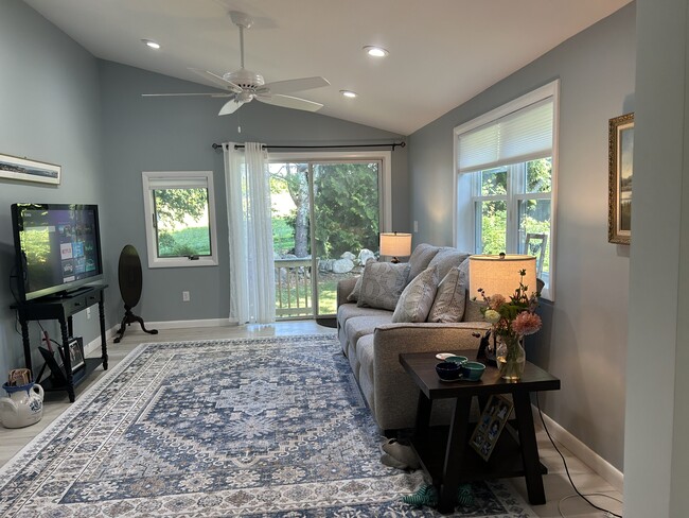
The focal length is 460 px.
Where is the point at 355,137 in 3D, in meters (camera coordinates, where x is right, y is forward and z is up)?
(0.13, 5.50, 1.45)

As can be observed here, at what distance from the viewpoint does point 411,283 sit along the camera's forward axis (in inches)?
124

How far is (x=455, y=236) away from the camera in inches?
161

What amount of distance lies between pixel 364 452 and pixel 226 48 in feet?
10.8

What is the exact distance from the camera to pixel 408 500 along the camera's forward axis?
6.80ft

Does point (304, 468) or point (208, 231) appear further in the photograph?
point (208, 231)

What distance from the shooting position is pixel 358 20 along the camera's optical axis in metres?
2.66

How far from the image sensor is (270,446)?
2.63 meters

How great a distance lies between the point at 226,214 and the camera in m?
5.42

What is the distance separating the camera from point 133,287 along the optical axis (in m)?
5.14

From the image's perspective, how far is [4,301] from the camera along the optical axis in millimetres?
3246

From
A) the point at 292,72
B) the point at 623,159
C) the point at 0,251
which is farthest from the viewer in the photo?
the point at 292,72

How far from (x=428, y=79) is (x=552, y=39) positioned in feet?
3.67

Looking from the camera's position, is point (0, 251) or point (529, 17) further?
point (0, 251)

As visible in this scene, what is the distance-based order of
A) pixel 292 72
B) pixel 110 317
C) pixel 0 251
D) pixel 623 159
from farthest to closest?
pixel 110 317 > pixel 292 72 > pixel 0 251 > pixel 623 159

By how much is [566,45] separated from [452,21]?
24.2 inches

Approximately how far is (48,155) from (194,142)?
167 cm

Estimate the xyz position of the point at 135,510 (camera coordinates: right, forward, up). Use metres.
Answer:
(-0.95, 2.08, -1.13)

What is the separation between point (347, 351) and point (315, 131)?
2.84 metres

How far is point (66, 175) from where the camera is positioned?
424 centimetres

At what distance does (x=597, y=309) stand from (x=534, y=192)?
3.22ft

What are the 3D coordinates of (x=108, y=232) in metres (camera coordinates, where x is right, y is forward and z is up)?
(-2.68, 5.24, 0.30)

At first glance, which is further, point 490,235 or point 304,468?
point 490,235
